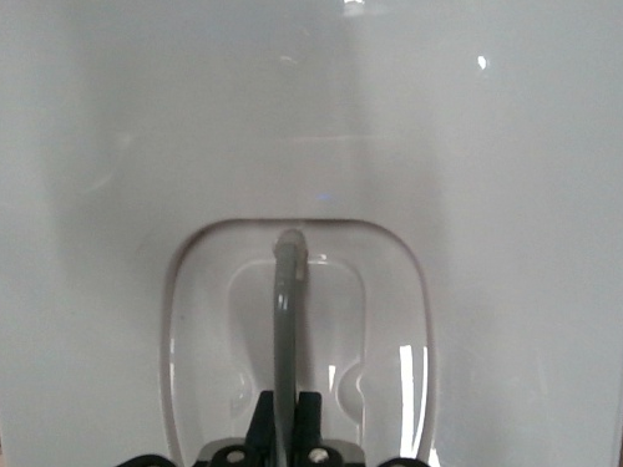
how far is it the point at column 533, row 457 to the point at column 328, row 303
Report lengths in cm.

The point at column 533, row 457 and the point at column 328, row 303 are 9.5 centimetres apart.

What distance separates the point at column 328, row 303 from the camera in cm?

In camera coordinates, the point at column 328, row 303 has a depth of 17.4 centimetres.

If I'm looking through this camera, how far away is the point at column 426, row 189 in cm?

From the viewpoint of this photo, the point at column 426, row 189 is 16.2 centimetres away.

